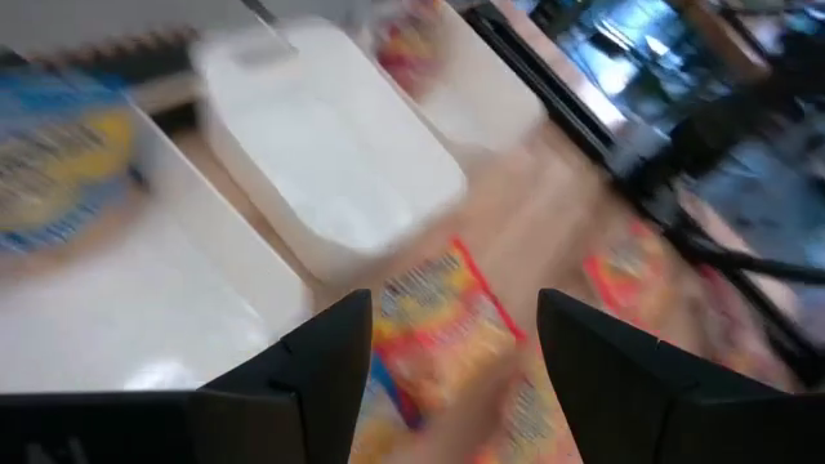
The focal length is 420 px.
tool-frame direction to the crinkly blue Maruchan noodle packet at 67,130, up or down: Up
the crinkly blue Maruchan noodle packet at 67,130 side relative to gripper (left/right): Left
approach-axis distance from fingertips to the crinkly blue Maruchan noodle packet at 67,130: 12 cm
